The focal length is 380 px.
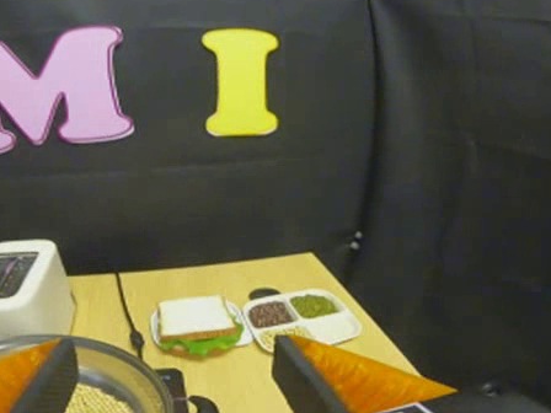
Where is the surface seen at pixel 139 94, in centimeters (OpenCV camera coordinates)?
(-24.5, -24.6, 64.3)

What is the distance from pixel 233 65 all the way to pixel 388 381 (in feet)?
2.32

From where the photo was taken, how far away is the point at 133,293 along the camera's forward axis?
61.1cm

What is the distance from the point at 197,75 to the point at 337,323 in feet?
1.85

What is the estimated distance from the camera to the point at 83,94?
0.60 m

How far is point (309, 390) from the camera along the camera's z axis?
108 mm

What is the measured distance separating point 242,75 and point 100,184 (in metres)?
0.38

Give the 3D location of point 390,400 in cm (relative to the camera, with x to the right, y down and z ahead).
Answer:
(4.1, 6.4, 9.3)

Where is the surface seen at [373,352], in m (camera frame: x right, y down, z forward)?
(0.160, 0.235, 0.494)

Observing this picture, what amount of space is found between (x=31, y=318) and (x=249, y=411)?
296mm

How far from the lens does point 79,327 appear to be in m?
0.49

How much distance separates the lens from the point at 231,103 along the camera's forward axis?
2.371ft

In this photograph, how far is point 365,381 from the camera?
0.352ft

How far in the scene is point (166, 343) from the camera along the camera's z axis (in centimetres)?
44.7

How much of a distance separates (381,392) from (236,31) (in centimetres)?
73.5

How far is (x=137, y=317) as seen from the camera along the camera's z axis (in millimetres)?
542

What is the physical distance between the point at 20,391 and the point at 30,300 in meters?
0.36

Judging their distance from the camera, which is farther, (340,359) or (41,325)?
(41,325)

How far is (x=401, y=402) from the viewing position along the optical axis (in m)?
0.09
